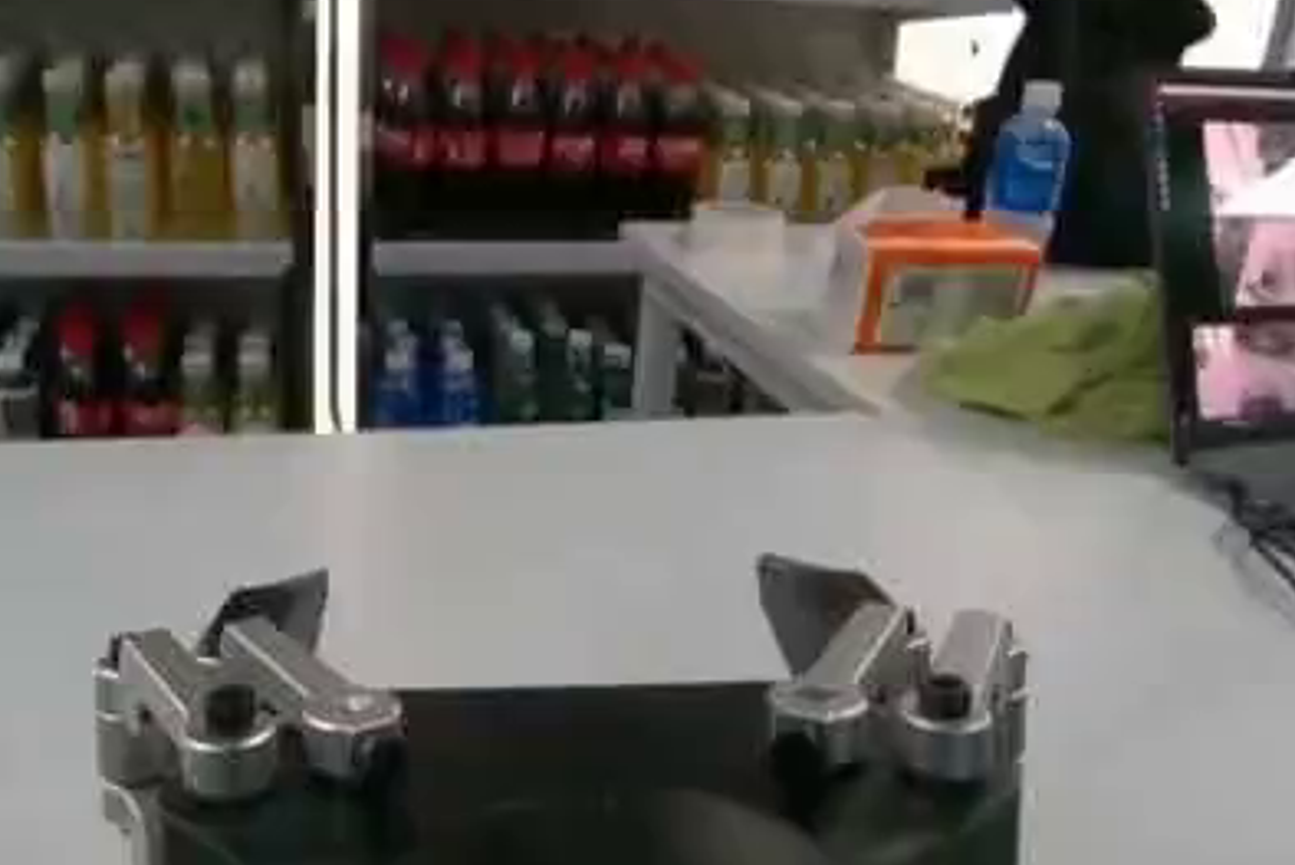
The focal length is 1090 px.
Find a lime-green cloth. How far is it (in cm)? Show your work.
Pixel: (1063, 366)
Endpoints: (1045, 304), (1045, 429)
Apparent size = 429 - 304 = 125 px
Real size: about 8.5 cm
Depth = focal length * real size / apparent size = 1090 * 8.5 / 125 = 74.1 cm
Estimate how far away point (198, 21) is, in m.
1.566
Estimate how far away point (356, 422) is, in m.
1.304
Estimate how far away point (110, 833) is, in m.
0.332
